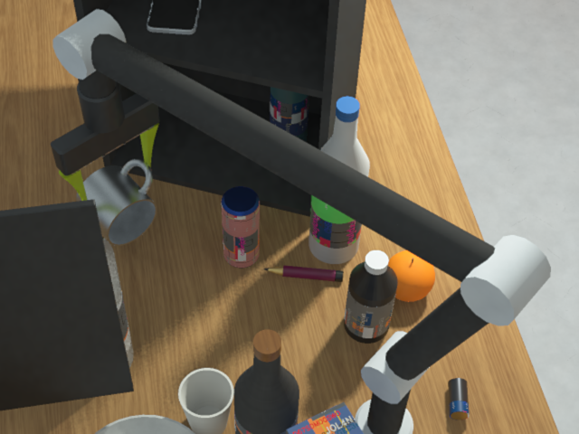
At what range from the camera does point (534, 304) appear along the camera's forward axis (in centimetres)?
221.7

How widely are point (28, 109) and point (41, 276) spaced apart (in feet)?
2.28

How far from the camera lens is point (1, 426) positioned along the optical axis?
1318 millimetres

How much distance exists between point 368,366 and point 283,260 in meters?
0.37

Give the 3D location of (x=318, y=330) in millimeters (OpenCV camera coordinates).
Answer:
(42, 161, 1420)

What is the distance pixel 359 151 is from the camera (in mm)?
1333

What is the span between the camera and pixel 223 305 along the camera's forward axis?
56.76 inches

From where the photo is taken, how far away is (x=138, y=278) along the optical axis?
146.7 centimetres

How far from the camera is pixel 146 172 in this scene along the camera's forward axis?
140.6cm

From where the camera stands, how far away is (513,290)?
896mm

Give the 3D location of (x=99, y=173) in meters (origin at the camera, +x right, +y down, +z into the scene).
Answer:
(-0.270, -0.062, 1.417)

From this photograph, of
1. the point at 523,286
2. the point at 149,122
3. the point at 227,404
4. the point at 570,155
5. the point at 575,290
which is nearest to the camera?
the point at 523,286

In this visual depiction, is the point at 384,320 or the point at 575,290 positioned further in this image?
the point at 575,290

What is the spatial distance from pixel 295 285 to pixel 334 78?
1.069ft

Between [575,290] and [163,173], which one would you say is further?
[575,290]

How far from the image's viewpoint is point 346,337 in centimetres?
141.4

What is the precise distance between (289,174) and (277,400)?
0.866ft

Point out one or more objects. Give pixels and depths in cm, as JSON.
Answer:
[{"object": "bottle", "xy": [266, 391], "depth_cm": 110.6}]
